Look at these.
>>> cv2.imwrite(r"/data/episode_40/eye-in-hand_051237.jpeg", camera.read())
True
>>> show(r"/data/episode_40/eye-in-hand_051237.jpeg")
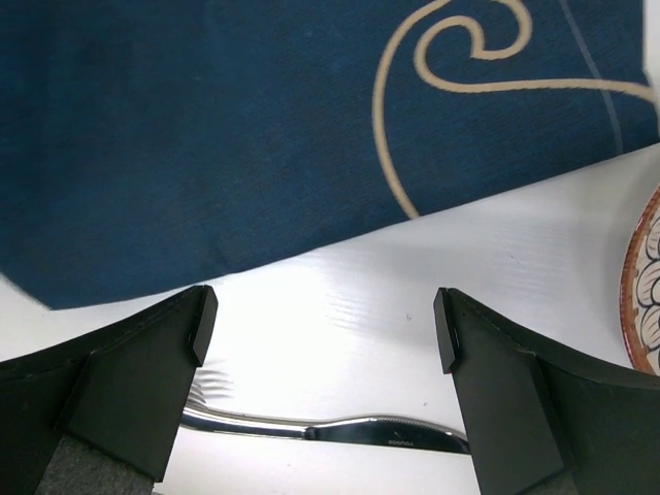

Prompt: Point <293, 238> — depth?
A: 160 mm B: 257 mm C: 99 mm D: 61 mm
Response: B: 257 mm

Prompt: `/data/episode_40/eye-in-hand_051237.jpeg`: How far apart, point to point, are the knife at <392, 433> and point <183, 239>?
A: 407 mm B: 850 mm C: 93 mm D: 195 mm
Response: D: 195 mm

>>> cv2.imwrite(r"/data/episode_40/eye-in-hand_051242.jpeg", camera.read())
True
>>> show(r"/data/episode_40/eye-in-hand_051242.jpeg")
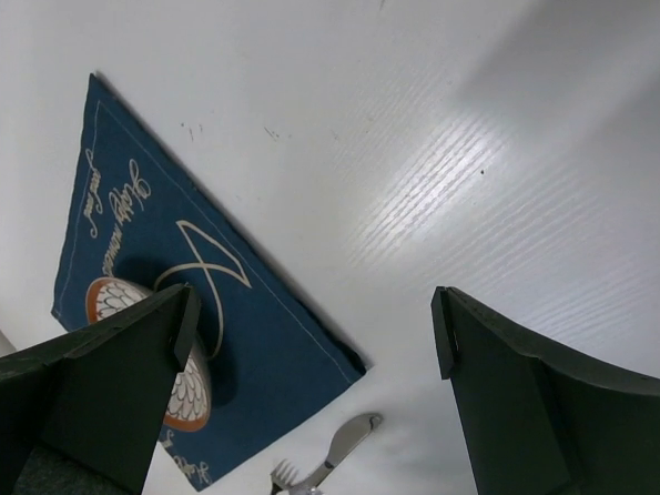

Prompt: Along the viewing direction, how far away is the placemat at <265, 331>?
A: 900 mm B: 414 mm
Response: B: 414 mm

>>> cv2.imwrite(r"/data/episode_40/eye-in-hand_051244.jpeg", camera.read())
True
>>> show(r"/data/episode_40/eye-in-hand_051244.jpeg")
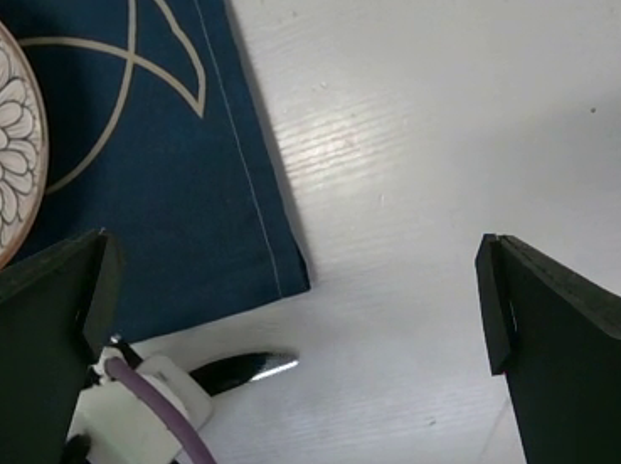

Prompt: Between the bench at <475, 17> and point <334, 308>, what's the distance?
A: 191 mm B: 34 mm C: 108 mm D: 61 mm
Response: A: 191 mm

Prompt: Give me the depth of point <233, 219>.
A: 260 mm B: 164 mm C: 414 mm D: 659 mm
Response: C: 414 mm

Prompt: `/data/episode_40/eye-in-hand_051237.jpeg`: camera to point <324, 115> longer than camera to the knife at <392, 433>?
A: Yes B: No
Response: B: No

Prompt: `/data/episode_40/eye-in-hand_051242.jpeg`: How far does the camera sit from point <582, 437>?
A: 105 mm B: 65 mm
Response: B: 65 mm

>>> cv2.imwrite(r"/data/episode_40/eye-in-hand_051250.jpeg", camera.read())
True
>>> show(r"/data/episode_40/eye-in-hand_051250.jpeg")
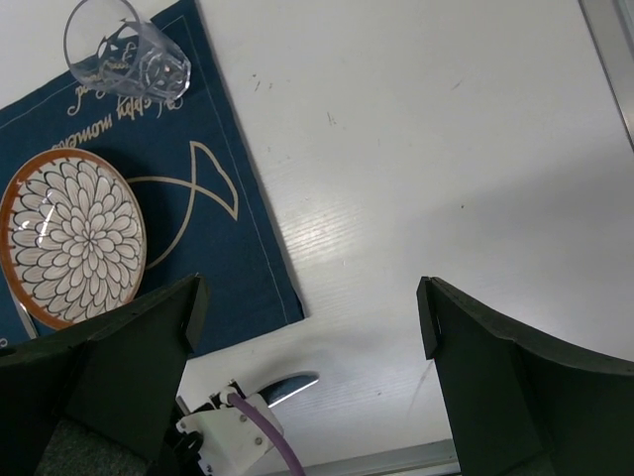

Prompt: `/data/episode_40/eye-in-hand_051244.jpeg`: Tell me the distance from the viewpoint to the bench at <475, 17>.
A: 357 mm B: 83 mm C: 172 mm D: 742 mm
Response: A: 357 mm

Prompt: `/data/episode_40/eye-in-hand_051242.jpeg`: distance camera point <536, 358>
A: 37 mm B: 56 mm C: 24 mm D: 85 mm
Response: D: 85 mm

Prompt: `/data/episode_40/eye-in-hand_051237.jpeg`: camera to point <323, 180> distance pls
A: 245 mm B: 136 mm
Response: A: 245 mm

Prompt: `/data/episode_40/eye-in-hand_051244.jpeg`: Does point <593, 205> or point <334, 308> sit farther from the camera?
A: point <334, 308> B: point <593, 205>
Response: A: point <334, 308>

